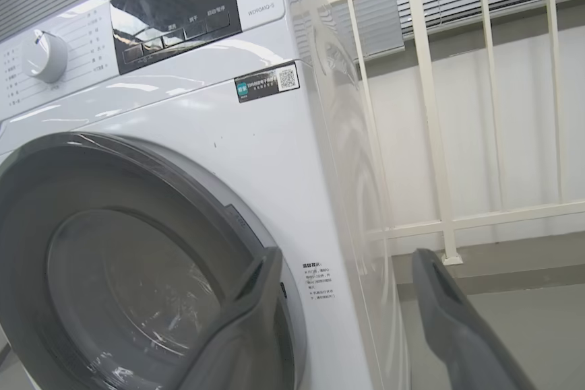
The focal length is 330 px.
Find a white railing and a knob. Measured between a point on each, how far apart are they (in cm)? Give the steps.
White railing: at (509, 215), depth ≈ 106.0 cm
Knob: at (44, 56), depth ≈ 35.5 cm
Difference in the image plane ≈ 89.9 cm
Depth difference = 106.0 − 35.5 = 70.5 cm
Straight-line distance = √(difference in the image plane² + depth difference²) = √(89.9² + 70.5²) = 114.2 cm
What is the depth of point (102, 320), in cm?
50.2
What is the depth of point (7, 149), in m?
0.412
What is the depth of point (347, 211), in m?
0.379
